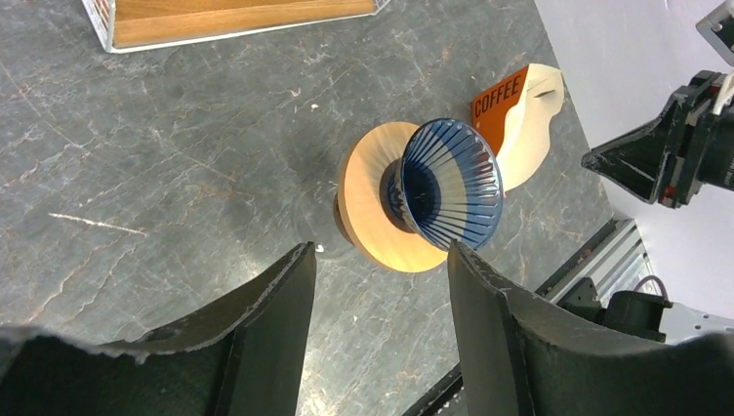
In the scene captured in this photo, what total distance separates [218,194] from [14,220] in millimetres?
147

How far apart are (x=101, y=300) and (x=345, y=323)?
0.725 ft

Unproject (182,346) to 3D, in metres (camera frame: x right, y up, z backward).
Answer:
(-0.028, -0.021, -0.065)

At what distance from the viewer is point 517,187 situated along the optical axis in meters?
0.627

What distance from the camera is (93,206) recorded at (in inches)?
13.69

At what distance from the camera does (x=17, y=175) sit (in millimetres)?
326

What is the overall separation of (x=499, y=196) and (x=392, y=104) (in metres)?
0.252

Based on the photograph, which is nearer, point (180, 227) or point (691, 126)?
point (691, 126)

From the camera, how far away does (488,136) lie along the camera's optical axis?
1.764ft

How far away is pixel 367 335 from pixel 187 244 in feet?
0.682

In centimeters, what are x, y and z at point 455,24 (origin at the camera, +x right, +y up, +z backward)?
(12.9, 26.7, -60.2)

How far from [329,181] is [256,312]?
1.243 ft

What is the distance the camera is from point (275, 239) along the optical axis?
1.385 feet

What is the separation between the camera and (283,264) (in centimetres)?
12.2

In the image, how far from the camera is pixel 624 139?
365mm

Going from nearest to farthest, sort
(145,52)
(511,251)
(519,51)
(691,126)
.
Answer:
(691,126)
(145,52)
(511,251)
(519,51)

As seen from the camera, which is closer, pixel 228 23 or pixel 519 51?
pixel 228 23

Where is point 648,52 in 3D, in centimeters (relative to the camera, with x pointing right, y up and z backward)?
(46.4, 25.7, -66.4)

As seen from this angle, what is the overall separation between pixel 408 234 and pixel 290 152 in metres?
0.179

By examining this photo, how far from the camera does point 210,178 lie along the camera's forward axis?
398mm

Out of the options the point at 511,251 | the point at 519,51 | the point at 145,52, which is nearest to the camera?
the point at 145,52

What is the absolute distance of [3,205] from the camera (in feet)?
1.048

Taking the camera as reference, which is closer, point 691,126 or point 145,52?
point 691,126
